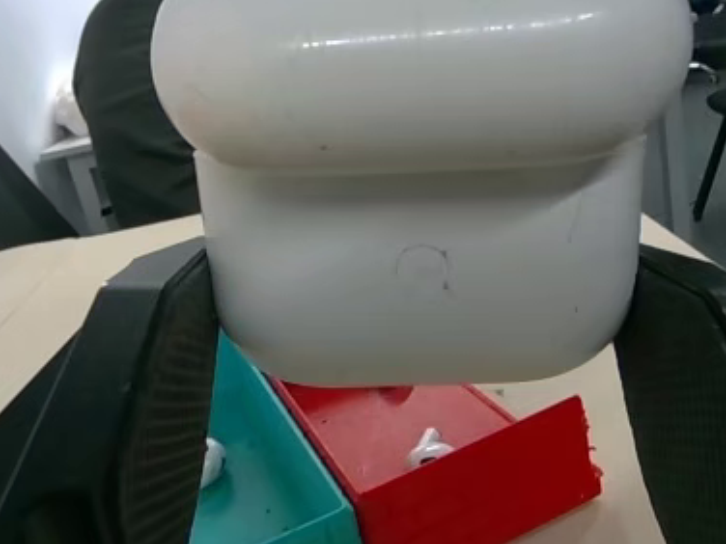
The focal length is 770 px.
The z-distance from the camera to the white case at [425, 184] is 8.1 centimeters.
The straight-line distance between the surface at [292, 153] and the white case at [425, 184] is 1.5 centimeters.
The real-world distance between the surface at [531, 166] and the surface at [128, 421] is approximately 4.7 centimeters.
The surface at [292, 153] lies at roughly 7.7 centimeters from the camera.
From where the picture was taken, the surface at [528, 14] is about 7.1 centimeters away.
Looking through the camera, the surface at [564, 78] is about 7.1 centimeters away.
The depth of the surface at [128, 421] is 6.5 centimeters.
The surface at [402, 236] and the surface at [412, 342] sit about 1.3 centimeters from each other.
